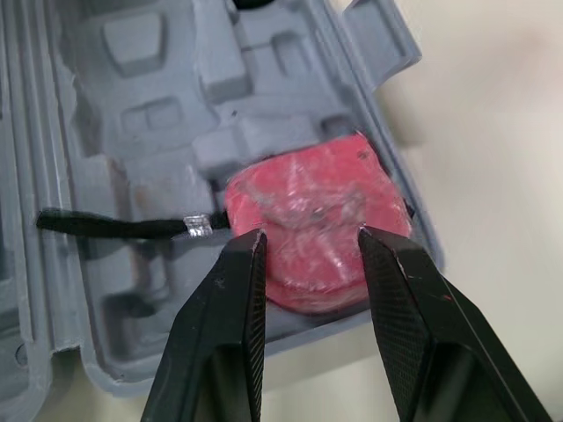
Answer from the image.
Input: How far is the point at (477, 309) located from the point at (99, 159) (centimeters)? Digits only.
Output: 12.9
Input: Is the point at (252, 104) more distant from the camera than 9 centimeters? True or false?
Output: True.
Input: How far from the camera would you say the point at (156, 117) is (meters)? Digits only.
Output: 0.142
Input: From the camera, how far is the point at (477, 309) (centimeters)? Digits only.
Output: 6.3
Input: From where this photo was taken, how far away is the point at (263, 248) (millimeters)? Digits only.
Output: 97
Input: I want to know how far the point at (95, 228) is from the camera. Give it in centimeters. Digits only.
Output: 11.5
